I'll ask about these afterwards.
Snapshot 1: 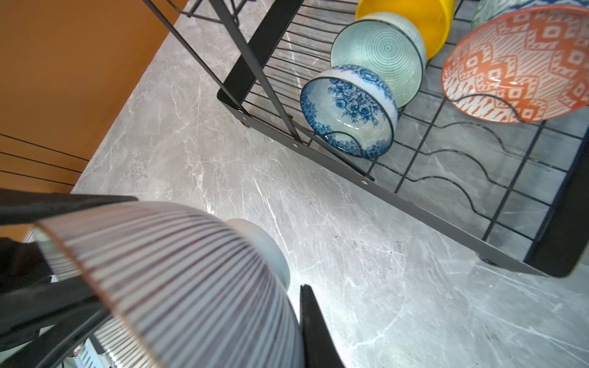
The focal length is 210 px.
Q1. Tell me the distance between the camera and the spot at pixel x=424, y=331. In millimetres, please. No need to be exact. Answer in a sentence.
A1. Looking through the camera, the spot at pixel x=424, y=331 is about 224 mm away.

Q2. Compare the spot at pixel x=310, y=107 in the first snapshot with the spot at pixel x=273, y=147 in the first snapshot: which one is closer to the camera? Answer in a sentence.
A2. From the camera's viewpoint, the closer of the spot at pixel x=310, y=107 in the first snapshot and the spot at pixel x=273, y=147 in the first snapshot is the spot at pixel x=310, y=107 in the first snapshot.

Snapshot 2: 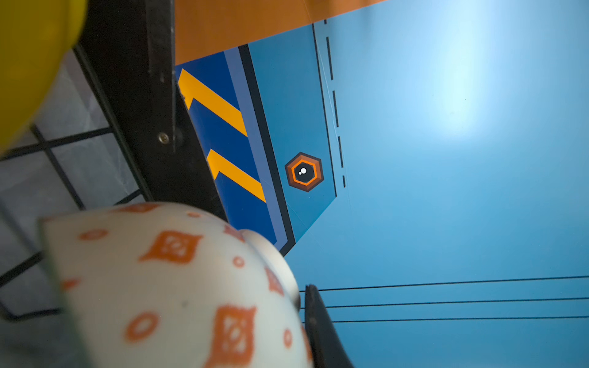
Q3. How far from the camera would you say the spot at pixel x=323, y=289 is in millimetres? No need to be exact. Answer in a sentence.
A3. In this image, the depth of the spot at pixel x=323, y=289 is roughly 320 mm.

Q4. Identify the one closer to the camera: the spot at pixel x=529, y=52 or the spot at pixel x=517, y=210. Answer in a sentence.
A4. The spot at pixel x=529, y=52 and the spot at pixel x=517, y=210 differ in depth, and the closer of them is the spot at pixel x=529, y=52.

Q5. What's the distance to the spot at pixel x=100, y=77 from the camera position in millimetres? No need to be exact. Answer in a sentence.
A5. Looking through the camera, the spot at pixel x=100, y=77 is about 107 mm away.

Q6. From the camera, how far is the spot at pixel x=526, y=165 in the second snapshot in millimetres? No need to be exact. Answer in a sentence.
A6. The range from the camera to the spot at pixel x=526, y=165 in the second snapshot is 213 mm.

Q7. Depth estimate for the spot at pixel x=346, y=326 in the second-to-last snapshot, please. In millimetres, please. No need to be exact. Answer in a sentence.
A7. Looking through the camera, the spot at pixel x=346, y=326 in the second-to-last snapshot is about 248 mm away.

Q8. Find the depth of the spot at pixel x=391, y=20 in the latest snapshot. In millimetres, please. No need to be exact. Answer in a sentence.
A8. From where the picture was taken, the spot at pixel x=391, y=20 in the latest snapshot is about 182 mm away.

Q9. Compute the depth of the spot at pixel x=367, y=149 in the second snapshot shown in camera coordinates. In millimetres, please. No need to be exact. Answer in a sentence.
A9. The spot at pixel x=367, y=149 in the second snapshot shown sits 229 mm from the camera.

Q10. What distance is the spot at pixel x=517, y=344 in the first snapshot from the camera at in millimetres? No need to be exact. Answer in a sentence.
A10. In camera coordinates, the spot at pixel x=517, y=344 in the first snapshot has a depth of 199 mm.

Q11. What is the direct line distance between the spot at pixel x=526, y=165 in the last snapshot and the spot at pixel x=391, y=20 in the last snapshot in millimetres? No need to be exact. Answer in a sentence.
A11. A straight line from the spot at pixel x=526, y=165 in the last snapshot to the spot at pixel x=391, y=20 in the last snapshot would be 197 mm long.

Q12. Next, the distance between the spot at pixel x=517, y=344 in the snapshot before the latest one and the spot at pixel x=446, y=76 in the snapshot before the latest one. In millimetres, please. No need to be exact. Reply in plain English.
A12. Straight-line distance, the spot at pixel x=517, y=344 in the snapshot before the latest one to the spot at pixel x=446, y=76 in the snapshot before the latest one: 264 mm.

